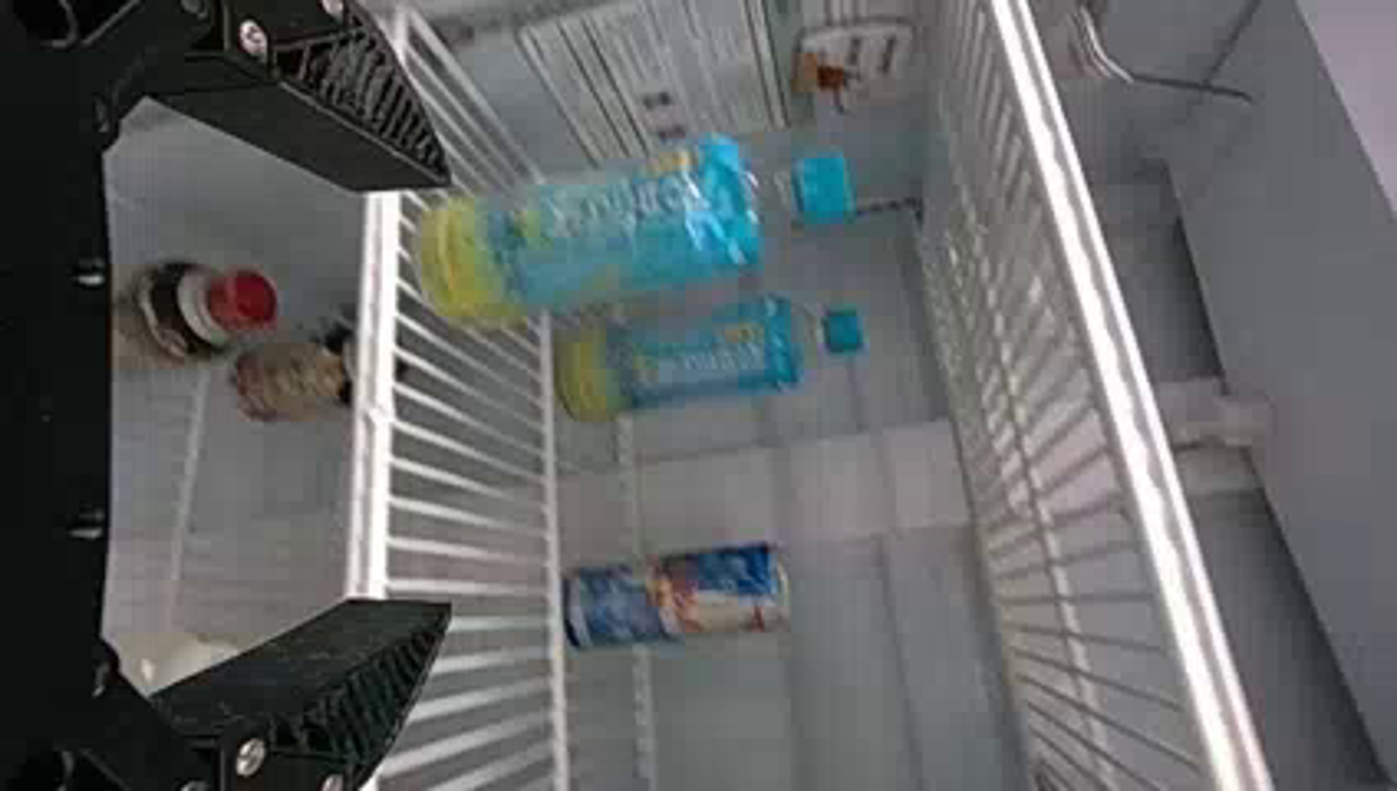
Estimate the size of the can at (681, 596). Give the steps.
Actual span ≈ 13.4 cm
Endpoints: (563, 609), (786, 585)
Apparent span = √((786 - 563)² + (609 - 585)²) = 224 px
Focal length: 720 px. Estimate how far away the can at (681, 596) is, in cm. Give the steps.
Depth = focal length · actual span / apparent span = 720 · 13.4 / 224 = 43.1 cm
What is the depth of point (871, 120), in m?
0.506
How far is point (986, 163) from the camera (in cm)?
37.6
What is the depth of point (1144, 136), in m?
0.552
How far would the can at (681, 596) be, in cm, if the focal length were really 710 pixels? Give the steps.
Depth = focal length · actual span / apparent span = 710 · 13.4 / 224 = 42.5 cm
